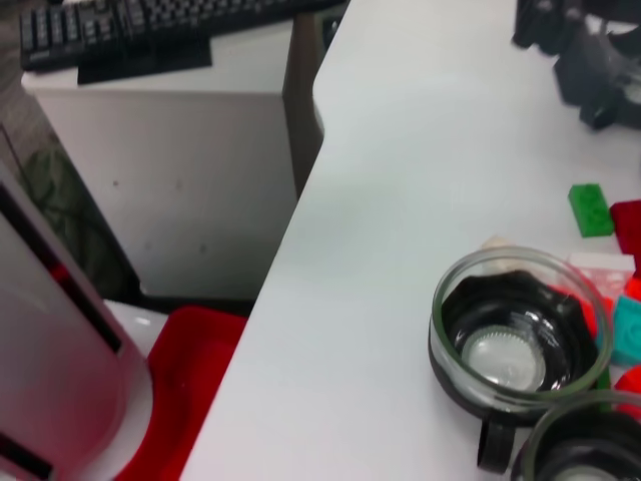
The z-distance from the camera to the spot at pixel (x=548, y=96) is 16.1 inches.
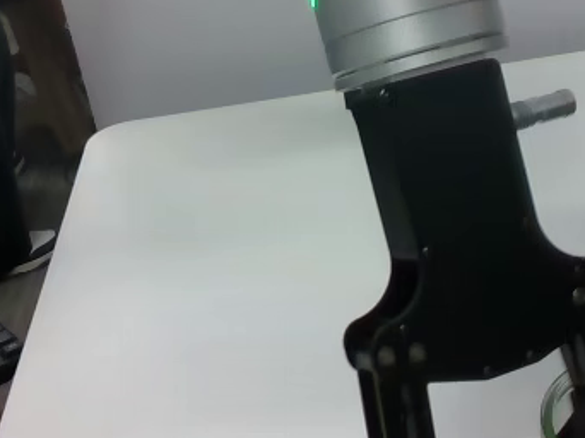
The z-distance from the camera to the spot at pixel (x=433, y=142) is 10.5 inches.
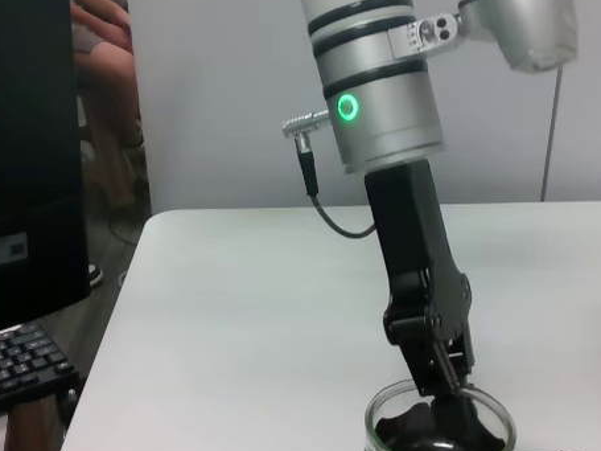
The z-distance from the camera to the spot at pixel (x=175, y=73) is 29.2 inches.
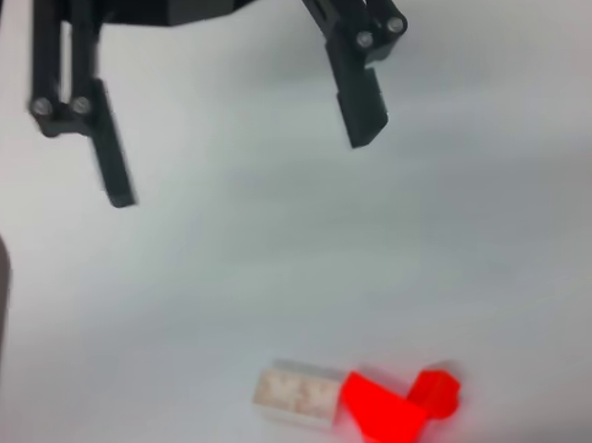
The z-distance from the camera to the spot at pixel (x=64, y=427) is 11.2 inches.
